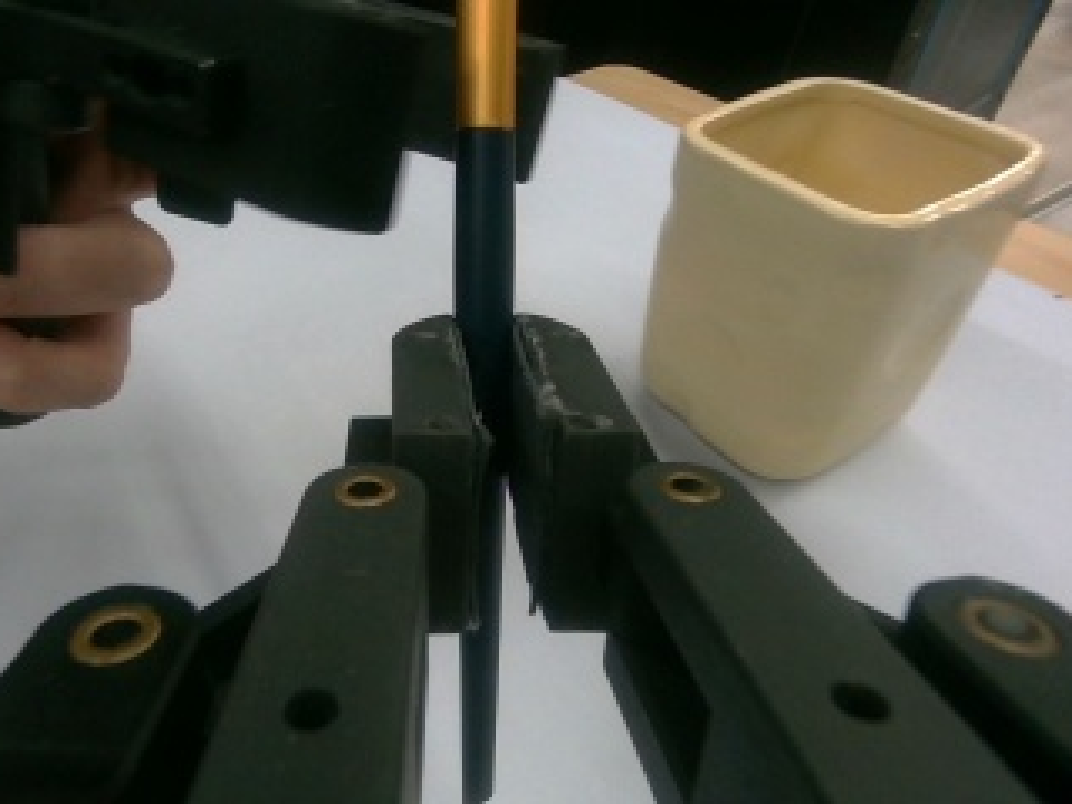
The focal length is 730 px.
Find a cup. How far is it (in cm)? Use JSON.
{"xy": [819, 350], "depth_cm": 21.6}
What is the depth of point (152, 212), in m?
0.43
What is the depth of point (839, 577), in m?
0.24
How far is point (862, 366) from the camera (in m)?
0.22
